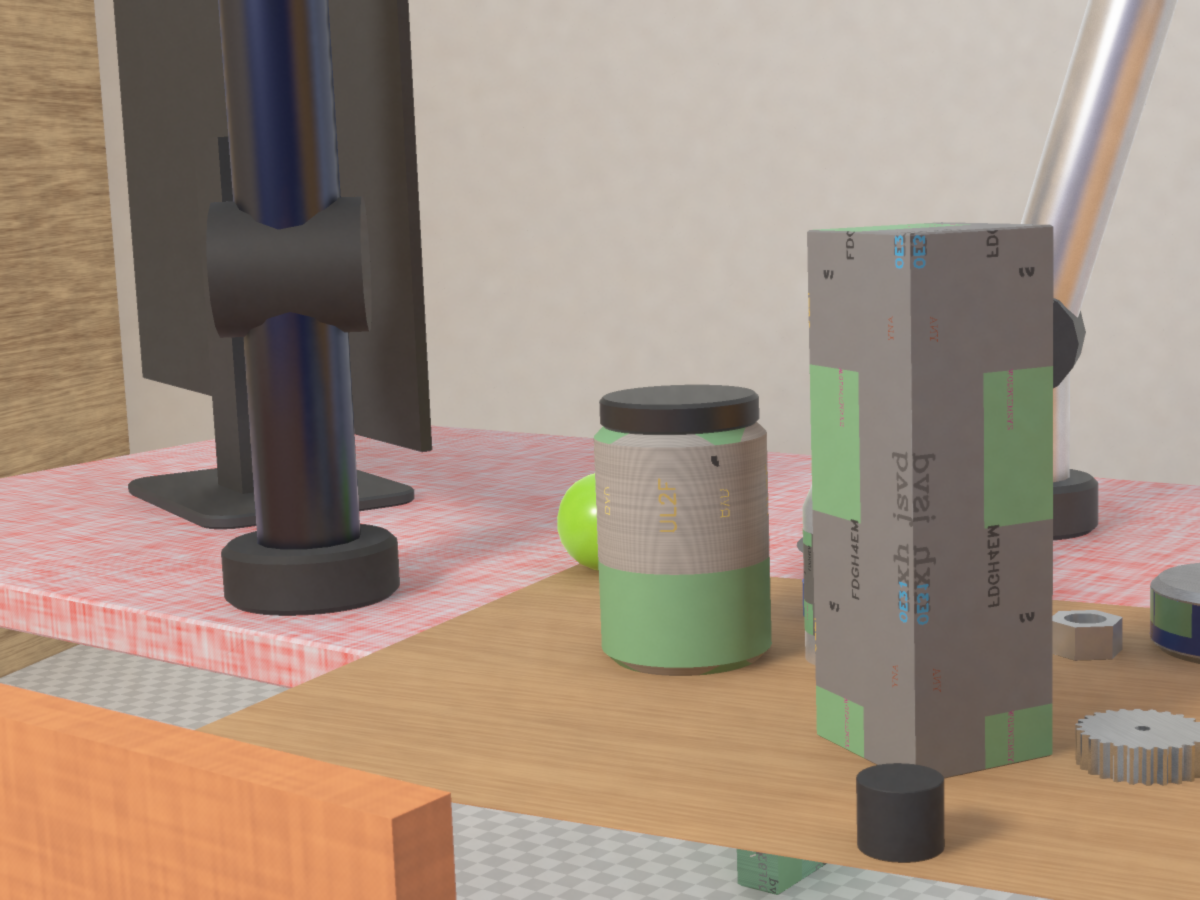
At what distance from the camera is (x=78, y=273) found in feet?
13.13

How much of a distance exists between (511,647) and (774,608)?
0.515 feet

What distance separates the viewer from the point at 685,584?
871mm

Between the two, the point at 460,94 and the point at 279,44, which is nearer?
the point at 279,44

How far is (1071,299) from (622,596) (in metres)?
0.42

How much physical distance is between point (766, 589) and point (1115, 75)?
1.431 feet

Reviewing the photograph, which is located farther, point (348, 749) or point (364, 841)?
point (348, 749)

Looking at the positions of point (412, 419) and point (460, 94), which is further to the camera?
point (460, 94)

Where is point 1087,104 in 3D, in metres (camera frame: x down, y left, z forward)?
(-0.214, -0.302, 1.119)

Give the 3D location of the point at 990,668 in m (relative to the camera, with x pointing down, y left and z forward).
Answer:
(0.088, -0.157, 0.728)

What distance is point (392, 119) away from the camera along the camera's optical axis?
1142 mm

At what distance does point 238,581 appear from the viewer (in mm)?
1045

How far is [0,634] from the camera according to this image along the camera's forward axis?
377.8 centimetres

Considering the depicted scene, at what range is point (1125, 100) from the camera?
1.12 metres

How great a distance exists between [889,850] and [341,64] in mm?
738

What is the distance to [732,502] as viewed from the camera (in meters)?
0.87

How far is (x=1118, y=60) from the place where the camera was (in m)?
1.11
